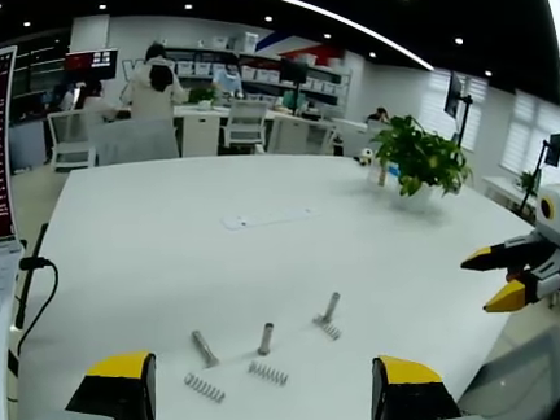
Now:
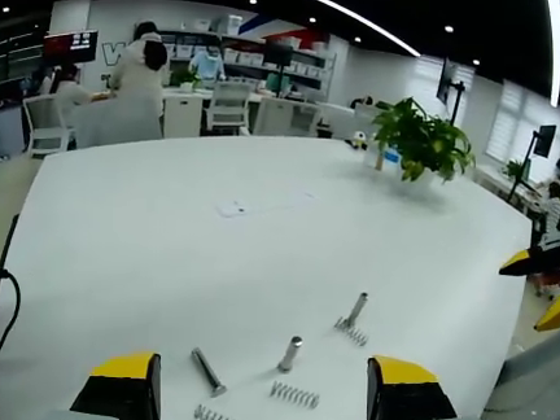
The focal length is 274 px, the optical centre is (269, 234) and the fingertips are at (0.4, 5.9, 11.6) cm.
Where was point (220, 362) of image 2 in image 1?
[215, 342]
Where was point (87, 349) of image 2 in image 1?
[104, 331]
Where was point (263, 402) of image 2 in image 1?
[243, 377]
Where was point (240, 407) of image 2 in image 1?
[224, 379]
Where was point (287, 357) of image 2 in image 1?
[263, 341]
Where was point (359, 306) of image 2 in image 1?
[333, 304]
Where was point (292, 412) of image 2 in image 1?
[266, 387]
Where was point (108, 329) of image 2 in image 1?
[123, 316]
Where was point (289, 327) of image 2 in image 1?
[273, 319]
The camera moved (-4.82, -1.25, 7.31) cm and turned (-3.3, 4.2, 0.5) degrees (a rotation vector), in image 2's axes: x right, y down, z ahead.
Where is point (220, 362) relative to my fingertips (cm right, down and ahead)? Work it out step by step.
Match in image 1: (215, 342)
Lens distortion: large, but it mostly cancels out here
Corrected for the turn = (215, 342) rotated by (3.3, -4.2, -0.5) degrees = (196, 326)
Parallax in y = 326 − 362 = -36 px
Pixels from centre = 326 − 234 = 92 px
Depth = (focal length × move down − pixels from centre × move ahead) / parallax = (274 × (-1.25) − 92 × 7.31) / (-36) = (-342.5 − 672.52) / (-36) = -1015.02 / (-36) = 28.2 cm
Right of the camera ≈ -5.4 cm
Down from the camera ≈ 14.4 cm
From the fingertips = (right, down, depth) − fingertips = (-5.4, 14.4, 28.2) − (0.4, 5.9, 11.6) = (-5.8, 8.5, 16.6) cm
Is that point where the fingertips would close? no
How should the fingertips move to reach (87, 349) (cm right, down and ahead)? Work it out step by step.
Match in image 1: (104, 331)
Lens distortion: too large to triangulate
Depth by eye ≈ 25.0 cm
Right of the camera ≈ -21.3 cm
Down from the camera ≈ 13.5 cm
From the fingertips = (right, down, depth) − fingertips = (-21.3, 13.5, 25.0) − (0.4, 5.9, 11.6) = (-21.7, 7.6, 13.4) cm
Is that point where the fingertips would close? no
